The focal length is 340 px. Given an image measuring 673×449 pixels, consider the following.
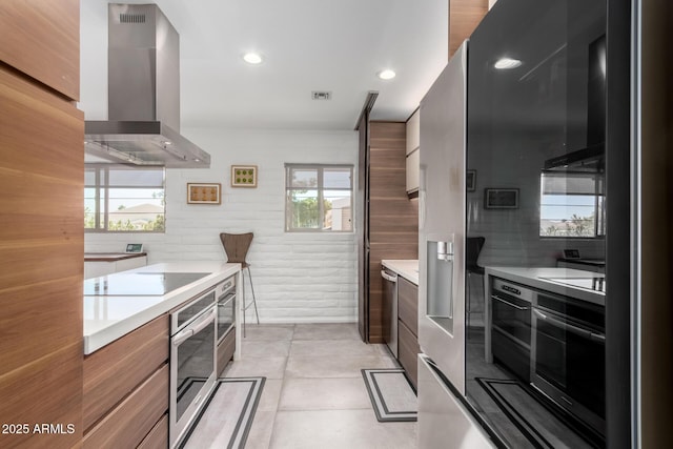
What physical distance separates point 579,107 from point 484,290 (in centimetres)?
42

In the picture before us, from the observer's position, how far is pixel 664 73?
0.41 meters

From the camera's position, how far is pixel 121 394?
1191 millimetres

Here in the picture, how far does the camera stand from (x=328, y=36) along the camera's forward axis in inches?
84.4

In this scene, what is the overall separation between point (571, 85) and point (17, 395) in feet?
3.70

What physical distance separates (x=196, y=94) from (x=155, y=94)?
1.19 m

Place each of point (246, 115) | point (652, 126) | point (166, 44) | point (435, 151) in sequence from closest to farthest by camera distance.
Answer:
point (652, 126) < point (435, 151) < point (166, 44) < point (246, 115)

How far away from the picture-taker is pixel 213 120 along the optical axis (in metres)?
3.92

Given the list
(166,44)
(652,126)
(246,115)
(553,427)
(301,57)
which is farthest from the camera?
(246,115)

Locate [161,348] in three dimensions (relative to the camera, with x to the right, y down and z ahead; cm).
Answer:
(-78, 55, 152)

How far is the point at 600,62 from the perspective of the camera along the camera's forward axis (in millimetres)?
430

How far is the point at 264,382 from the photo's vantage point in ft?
8.67

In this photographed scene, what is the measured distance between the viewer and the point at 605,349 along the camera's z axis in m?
0.43

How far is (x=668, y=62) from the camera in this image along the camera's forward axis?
407 mm

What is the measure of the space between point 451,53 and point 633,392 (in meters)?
1.01

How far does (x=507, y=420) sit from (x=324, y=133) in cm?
400

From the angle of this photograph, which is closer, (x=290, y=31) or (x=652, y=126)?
(x=652, y=126)

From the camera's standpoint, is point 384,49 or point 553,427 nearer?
point 553,427

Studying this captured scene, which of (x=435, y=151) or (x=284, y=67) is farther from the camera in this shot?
(x=284, y=67)

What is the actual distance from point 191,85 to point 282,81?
79 cm

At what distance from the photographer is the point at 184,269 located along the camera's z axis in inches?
103

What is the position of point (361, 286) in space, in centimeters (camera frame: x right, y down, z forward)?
(27, 68, 375)

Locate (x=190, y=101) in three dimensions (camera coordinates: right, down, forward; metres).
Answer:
(-1.41, -1.19, 3.31)
